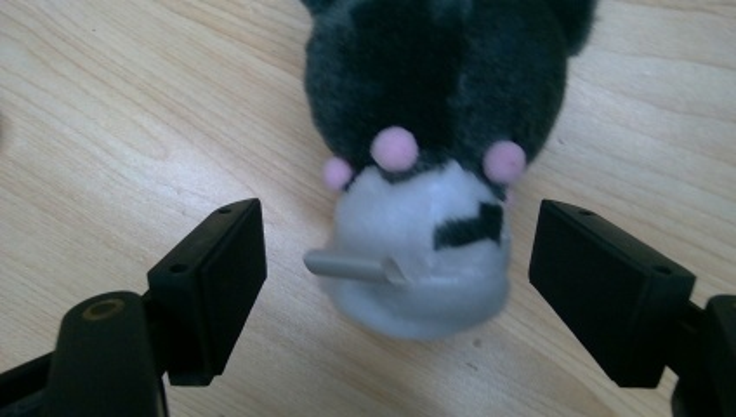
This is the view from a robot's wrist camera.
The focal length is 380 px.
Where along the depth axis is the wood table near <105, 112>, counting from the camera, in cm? approximately 13.9 centimetres
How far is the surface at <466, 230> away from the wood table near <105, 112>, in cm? approximately 13.9 centimetres
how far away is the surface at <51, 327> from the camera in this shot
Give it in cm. approximately 14.9 centimetres
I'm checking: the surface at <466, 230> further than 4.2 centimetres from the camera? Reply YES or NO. YES
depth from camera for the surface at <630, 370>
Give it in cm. approximately 6.8 centimetres
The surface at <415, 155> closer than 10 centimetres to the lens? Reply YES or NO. YES
